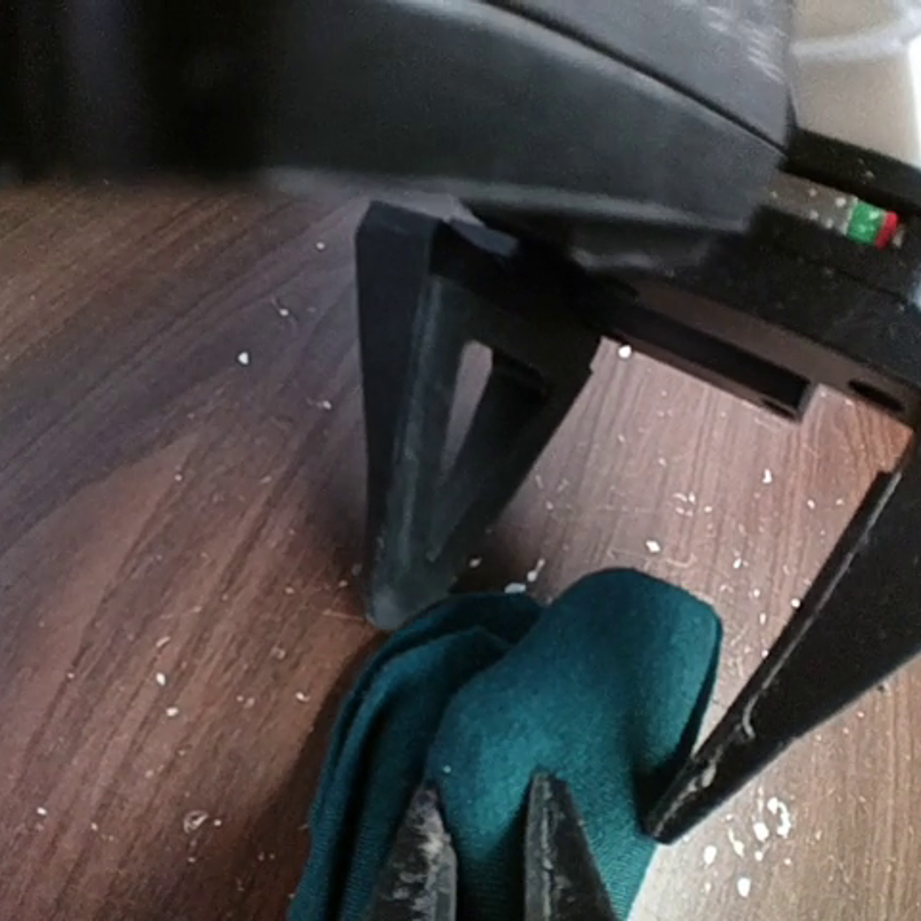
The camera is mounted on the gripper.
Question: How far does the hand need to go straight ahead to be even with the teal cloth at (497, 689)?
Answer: 13 millimetres

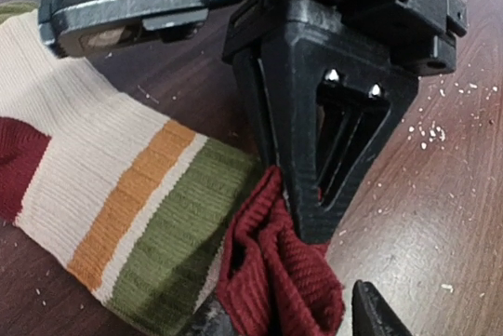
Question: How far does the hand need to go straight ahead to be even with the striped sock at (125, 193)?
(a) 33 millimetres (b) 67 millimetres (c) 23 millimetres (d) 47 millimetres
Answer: (a)

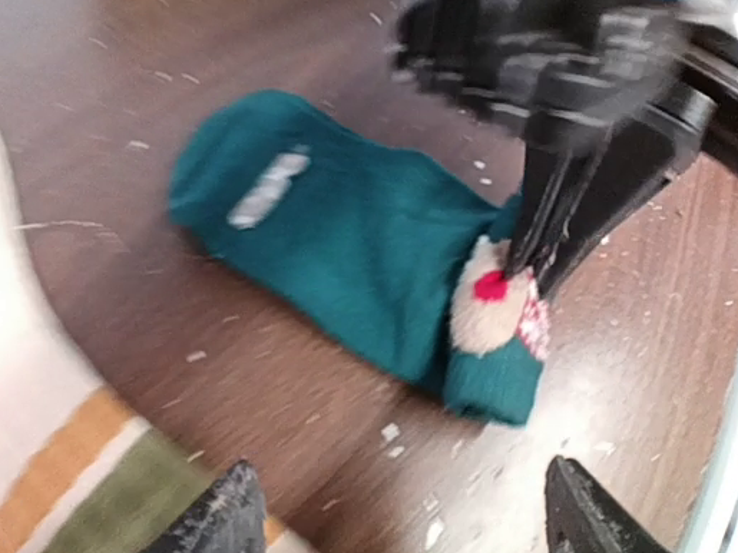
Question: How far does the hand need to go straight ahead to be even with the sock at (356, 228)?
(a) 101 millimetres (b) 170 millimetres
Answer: (a)

